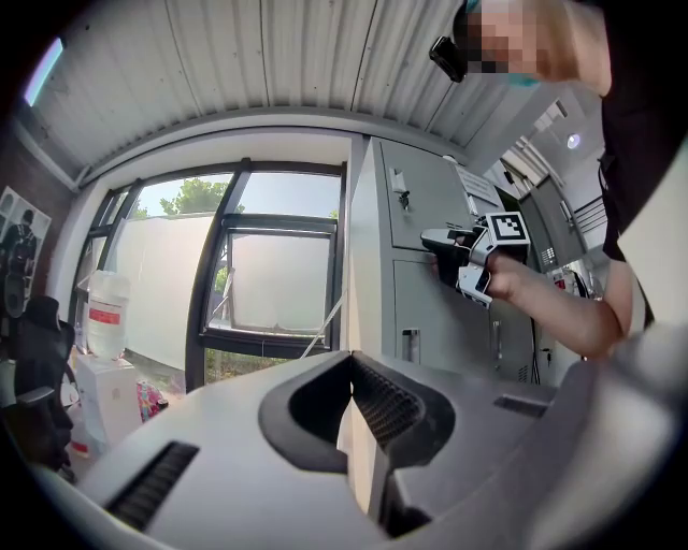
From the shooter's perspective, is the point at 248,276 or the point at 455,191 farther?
the point at 248,276

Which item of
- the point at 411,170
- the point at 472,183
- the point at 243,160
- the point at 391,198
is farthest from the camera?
the point at 243,160

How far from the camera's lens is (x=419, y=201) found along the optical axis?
40.6 cm

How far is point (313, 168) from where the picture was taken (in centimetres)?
126.1

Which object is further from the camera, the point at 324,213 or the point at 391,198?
the point at 324,213

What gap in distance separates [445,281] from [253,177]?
1.607 metres

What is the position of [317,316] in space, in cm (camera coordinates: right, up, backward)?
(-17.8, -26.6, -100.2)

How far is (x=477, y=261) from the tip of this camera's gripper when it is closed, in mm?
246

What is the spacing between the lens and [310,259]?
107.4 centimetres

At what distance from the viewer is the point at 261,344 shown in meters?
0.846

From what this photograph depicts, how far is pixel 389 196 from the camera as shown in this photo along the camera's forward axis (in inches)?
15.46

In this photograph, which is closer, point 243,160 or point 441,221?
point 441,221

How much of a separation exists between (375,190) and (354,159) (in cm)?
84.3

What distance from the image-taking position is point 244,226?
1032 mm

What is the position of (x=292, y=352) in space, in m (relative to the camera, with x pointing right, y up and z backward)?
(-0.304, -0.453, -0.859)

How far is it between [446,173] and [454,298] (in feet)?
1.490

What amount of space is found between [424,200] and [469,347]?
40.5 centimetres

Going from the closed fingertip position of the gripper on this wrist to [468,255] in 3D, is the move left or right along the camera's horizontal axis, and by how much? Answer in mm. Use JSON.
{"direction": "right", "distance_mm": 211}

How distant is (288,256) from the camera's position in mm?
1064

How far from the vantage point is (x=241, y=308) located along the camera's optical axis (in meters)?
0.959

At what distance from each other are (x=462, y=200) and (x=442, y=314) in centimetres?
40.1

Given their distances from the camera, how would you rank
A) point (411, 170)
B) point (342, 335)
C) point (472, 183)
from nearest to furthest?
point (411, 170)
point (472, 183)
point (342, 335)

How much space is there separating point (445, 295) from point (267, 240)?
43.89 inches

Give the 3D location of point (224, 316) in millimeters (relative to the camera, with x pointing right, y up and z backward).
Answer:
(-816, -282, -924)

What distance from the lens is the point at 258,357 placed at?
0.855m

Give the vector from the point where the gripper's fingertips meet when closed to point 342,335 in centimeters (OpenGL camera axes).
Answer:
(-2.6, -27.8, -73.5)

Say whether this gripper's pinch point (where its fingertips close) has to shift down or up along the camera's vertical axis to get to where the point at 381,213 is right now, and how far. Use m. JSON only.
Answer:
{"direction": "up", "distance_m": 0.202}
